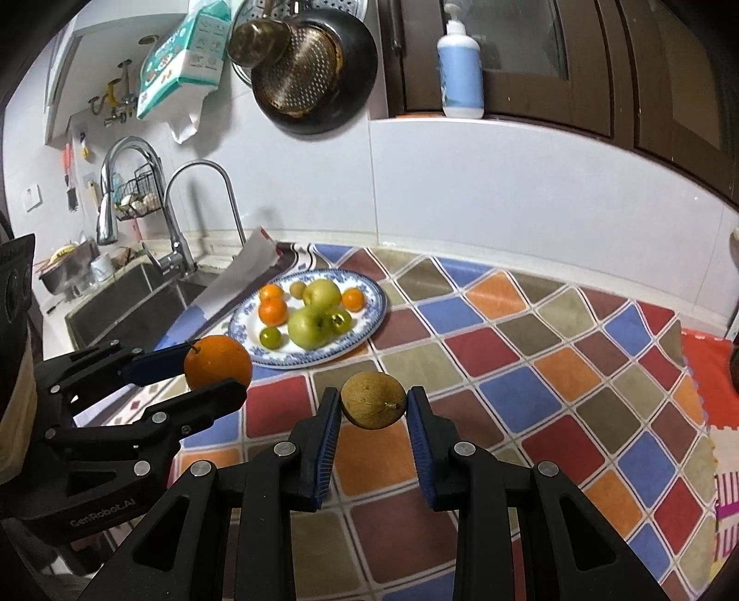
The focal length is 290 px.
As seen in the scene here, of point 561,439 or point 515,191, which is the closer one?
point 561,439

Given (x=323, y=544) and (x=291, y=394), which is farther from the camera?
(x=291, y=394)

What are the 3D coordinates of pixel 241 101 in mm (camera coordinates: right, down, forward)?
(-254, -417, 384)

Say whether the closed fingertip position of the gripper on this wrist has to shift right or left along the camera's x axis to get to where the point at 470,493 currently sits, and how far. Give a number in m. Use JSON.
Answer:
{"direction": "right", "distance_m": 0.024}

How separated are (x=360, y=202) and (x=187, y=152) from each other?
50.3cm

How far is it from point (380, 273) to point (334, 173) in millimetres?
185

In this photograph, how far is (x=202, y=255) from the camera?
66.1 centimetres

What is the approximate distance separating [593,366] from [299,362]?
0.347m

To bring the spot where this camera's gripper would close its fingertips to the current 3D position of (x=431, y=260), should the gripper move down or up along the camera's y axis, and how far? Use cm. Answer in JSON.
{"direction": "up", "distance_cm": 12.1}

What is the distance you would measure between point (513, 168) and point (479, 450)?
36.7 centimetres

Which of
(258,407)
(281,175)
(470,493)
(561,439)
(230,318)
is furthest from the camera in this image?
(281,175)

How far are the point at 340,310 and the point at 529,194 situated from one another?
11.75 inches

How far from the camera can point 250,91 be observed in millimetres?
367

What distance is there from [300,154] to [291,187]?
67mm

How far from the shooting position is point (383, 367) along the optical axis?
303mm

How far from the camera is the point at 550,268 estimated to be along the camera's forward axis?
13.97 inches

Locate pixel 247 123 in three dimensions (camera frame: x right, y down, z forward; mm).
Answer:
(-241, -372, 413)

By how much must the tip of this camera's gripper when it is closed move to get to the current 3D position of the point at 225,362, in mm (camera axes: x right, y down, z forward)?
(-78, -14, 3)

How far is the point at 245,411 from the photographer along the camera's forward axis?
26.2 cm

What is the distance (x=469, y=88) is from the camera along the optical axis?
0.272 meters

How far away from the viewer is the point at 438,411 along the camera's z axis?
0.251 meters

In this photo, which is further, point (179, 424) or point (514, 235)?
point (514, 235)

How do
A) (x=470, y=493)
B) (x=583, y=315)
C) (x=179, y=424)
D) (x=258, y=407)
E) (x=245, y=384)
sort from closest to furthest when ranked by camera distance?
(x=470, y=493), (x=179, y=424), (x=245, y=384), (x=258, y=407), (x=583, y=315)

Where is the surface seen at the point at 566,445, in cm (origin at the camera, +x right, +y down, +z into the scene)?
(17.7, 11.7, 19.8)

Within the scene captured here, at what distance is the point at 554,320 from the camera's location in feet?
1.102

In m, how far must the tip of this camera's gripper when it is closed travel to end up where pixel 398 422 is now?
0.132

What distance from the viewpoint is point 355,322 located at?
355 mm
